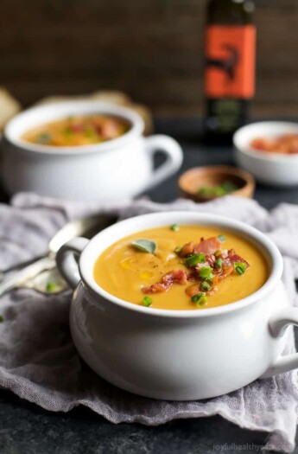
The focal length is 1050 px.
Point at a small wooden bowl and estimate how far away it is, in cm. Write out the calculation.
Position in the image: (215, 180)
Opposite edges: (179, 182), (254, 181)
Size in the image = √((254 - 179)² + (182 - 181)²) = 75 px
Real size ≈ 6.7 cm
Distance from the camera = focal length × real size / size in the image = 1050 × 6.7 / 75 = 93.8 cm
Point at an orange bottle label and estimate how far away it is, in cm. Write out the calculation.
Position in the image: (230, 61)
Opposite edges: (229, 96), (231, 25)
Size in the image = √((231 - 229)² + (96 - 25)²) = 71 px
Real size ≈ 6.9 cm
Distance from the camera = focal length × real size / size in the image = 1050 × 6.9 / 71 = 102.0 cm
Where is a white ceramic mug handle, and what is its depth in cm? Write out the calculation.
Position in the image: (170, 157)
Opposite edges: (161, 182), (166, 136)
Size in the image = √((166 - 161)² + (182 - 136)²) = 46 px
Real size ≈ 4.1 cm
Distance from the camera = focal length × real size / size in the image = 1050 × 4.1 / 46 = 93.6 cm
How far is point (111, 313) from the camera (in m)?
0.670
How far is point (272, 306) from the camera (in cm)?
67.7
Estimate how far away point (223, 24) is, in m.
1.009
